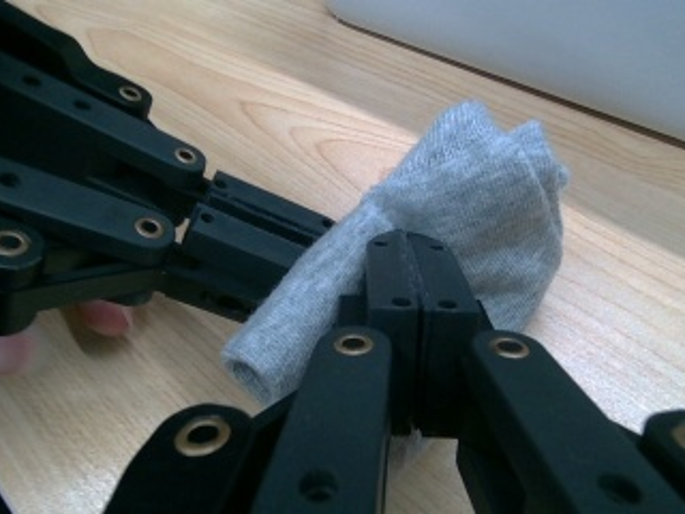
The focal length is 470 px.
Operator: Can you tell how far pixel (x=675, y=80) is from the camera, in millimetres?
Robot: 135
Operator: what is distance of pixel (x=514, y=258) to the camera
Answer in millimetres.
Robot: 90
Operator: Give an estimate of the distance between pixel (x=658, y=294) and pixel (x=80, y=93). Answer in millimetres.
Robot: 151
Operator: depth check: pixel (x=80, y=93) beyond pixel (x=427, y=33)? (yes/no)
Robot: No
Operator: If I'm looking through this camera, how far away is pixel (x=658, y=294), in millimetres?
Robot: 121
Operator: Estimate depth: pixel (x=651, y=343). Answer in millimetres.
Robot: 114
